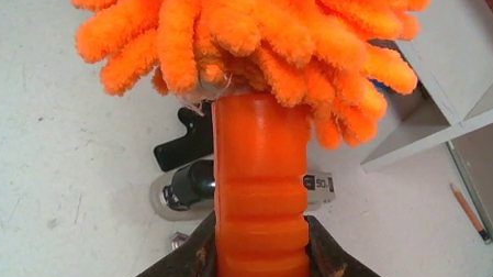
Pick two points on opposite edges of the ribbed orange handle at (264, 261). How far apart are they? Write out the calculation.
Physical span: about 2.2 cm
Edge pixels: (217, 262), (307, 261)
Apparent span = sqrt((307 - 217)^2 + (262 - 261)^2) = 90 px
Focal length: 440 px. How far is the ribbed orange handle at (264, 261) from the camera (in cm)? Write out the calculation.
Distance = focal length * physical span / apparent span = 440 * 2.2 / 90 = 10.8 cm
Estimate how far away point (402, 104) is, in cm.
50.7
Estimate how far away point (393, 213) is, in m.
0.45
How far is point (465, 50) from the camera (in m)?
0.38
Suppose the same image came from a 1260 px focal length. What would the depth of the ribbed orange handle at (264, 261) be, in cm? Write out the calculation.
Distance = focal length * physical span / apparent span = 1260 * 2.2 / 90 = 30.8 cm
